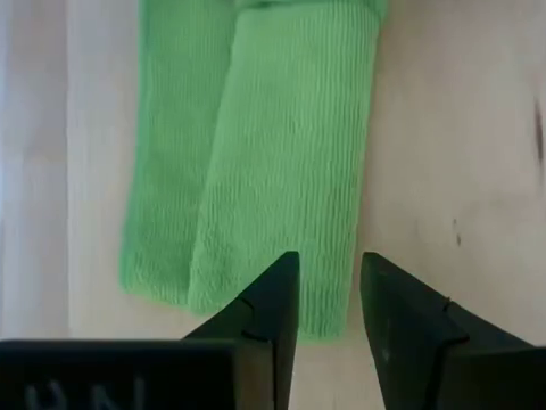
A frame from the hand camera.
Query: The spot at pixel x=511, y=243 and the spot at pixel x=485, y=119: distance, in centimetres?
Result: ~5.4 cm
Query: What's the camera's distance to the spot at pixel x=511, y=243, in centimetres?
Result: ~14.3 cm
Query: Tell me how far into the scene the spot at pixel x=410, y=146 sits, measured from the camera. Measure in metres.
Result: ~0.161 m
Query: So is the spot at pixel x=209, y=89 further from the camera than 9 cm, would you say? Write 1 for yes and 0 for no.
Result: 1
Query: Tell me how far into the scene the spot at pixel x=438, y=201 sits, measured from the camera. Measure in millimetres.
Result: ~154 mm
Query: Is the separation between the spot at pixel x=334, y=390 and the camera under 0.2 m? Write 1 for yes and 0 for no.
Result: 1
